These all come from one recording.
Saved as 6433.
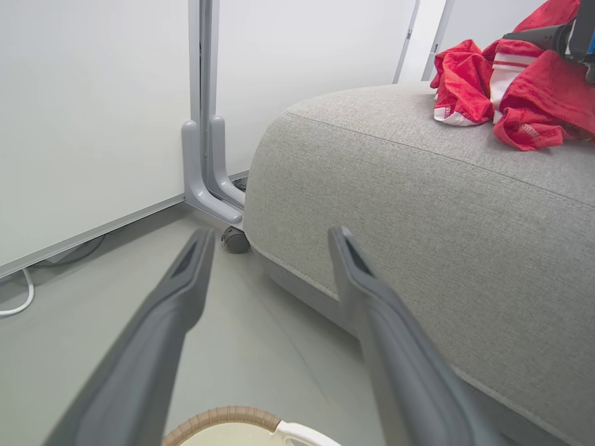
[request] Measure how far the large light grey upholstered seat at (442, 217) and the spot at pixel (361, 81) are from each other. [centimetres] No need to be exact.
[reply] 106
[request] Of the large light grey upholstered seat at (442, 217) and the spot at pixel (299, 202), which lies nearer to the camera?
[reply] large light grey upholstered seat at (442, 217)
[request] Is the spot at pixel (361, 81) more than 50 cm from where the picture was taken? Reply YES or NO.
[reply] YES
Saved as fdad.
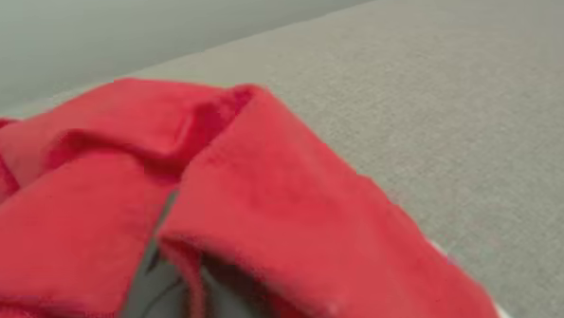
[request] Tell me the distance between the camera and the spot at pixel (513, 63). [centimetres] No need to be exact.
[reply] 40
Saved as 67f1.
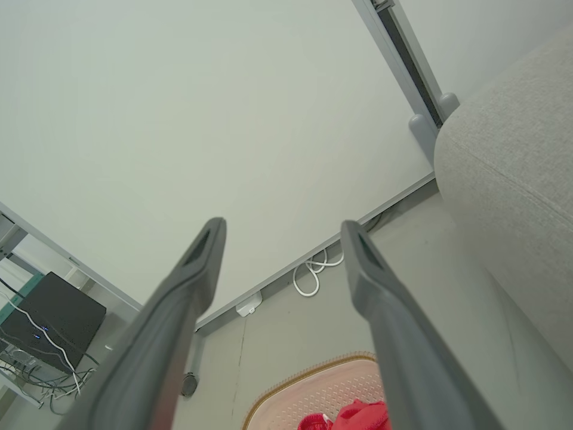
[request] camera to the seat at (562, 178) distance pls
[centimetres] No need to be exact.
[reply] 23
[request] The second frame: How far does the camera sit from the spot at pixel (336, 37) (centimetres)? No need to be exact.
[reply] 43
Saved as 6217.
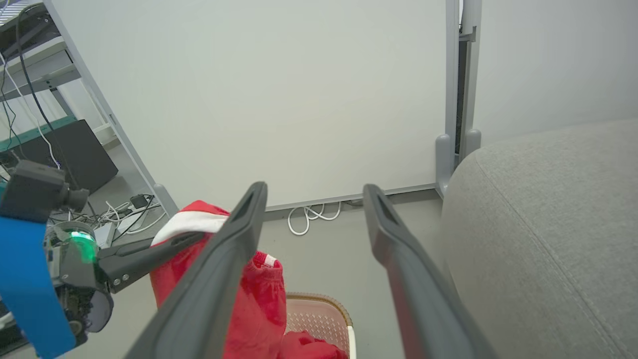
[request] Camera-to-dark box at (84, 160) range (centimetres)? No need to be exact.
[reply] 170
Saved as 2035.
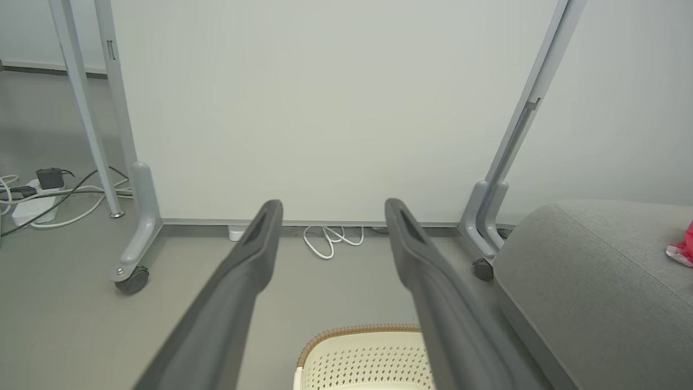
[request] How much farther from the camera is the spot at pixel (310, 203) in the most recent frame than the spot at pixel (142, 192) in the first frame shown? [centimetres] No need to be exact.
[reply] 21
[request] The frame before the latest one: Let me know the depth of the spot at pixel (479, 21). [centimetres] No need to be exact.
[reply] 54
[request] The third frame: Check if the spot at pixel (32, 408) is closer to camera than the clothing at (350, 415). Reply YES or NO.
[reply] NO
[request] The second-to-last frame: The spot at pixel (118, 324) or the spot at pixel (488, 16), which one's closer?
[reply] spot at pixel (488, 16)
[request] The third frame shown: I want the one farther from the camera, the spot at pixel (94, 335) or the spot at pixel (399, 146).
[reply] spot at pixel (94, 335)
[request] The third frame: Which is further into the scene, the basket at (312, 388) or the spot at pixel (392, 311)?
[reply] basket at (312, 388)
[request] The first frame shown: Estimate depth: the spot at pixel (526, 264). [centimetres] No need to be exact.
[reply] 27
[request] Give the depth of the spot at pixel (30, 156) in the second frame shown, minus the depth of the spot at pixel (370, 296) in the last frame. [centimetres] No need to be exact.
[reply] -61
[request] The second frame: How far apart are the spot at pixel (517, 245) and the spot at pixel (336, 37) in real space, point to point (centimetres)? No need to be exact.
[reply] 25
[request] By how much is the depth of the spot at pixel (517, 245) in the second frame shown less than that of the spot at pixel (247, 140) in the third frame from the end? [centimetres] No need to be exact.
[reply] 46
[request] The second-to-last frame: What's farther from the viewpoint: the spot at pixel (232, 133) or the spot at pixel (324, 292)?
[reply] spot at pixel (232, 133)
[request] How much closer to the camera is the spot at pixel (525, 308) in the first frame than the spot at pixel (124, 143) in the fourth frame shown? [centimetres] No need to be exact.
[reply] 50
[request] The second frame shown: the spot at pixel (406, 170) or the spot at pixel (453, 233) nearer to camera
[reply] spot at pixel (453, 233)
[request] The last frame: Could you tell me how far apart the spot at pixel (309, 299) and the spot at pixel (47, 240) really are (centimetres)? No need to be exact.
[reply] 74
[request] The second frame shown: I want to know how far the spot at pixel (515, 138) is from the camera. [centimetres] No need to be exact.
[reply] 31
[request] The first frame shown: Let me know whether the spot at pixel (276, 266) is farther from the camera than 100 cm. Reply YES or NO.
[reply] NO
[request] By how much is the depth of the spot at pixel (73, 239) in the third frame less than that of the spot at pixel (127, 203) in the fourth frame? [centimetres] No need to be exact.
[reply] 63
